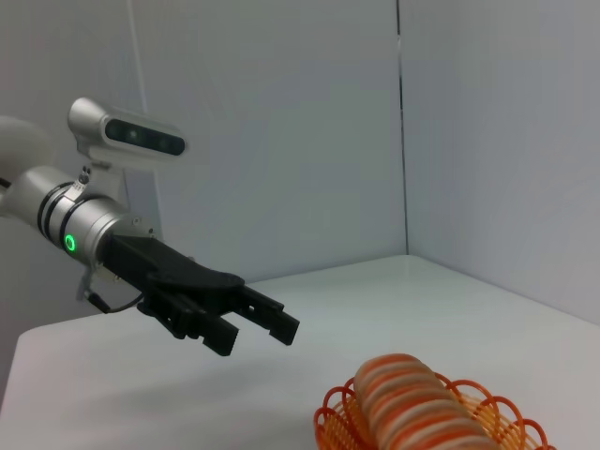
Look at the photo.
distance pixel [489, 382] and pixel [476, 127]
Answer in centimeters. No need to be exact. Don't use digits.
thirty-six centimetres
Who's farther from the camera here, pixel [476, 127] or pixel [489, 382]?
pixel [476, 127]
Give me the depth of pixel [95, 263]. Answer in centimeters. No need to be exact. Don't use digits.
forty-three centimetres
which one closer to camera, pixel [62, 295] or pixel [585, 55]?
pixel [585, 55]
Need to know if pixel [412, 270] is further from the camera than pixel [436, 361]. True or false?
true
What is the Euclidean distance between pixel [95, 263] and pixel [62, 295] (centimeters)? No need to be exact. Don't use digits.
sixty-four centimetres
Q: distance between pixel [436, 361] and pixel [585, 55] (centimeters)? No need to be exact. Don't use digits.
thirty-four centimetres
